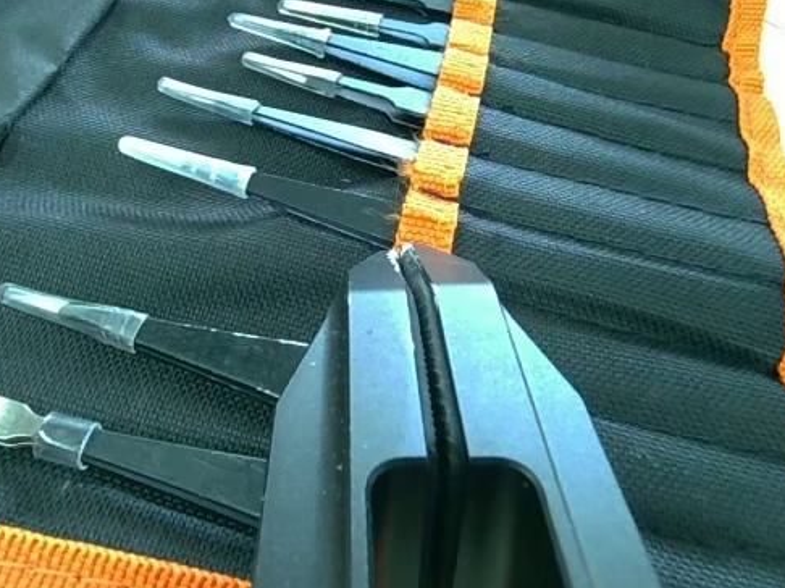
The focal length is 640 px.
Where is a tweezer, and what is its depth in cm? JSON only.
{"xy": [414, 67], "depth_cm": 14.5}
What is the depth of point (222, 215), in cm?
12.0
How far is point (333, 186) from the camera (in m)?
0.130
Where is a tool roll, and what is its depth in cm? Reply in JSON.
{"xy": [601, 163], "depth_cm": 13.0}
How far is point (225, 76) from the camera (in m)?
0.144
